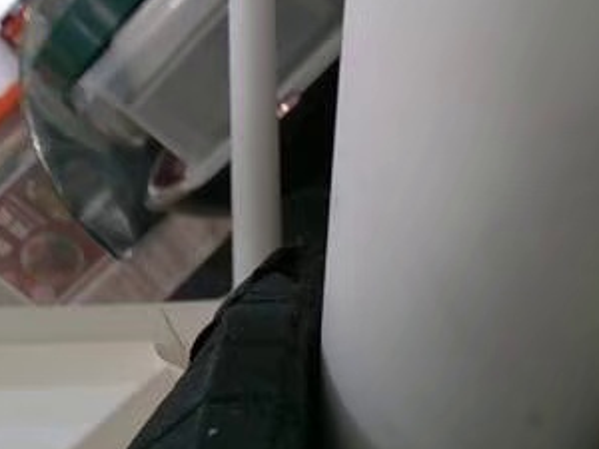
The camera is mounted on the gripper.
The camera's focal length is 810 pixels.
**Question:** What depth does the camera see the point at 576,268 at (inches)?
**Answer:** ~2.4 inches

**Question:** What distance is there between the point at 450,336 and the leg near 522,120 (inches)?
**Answer:** ~0.7 inches

**Question:** For this image, determine the depth of the leg near 522,120. [inches]
**Answer:** ~2.3 inches

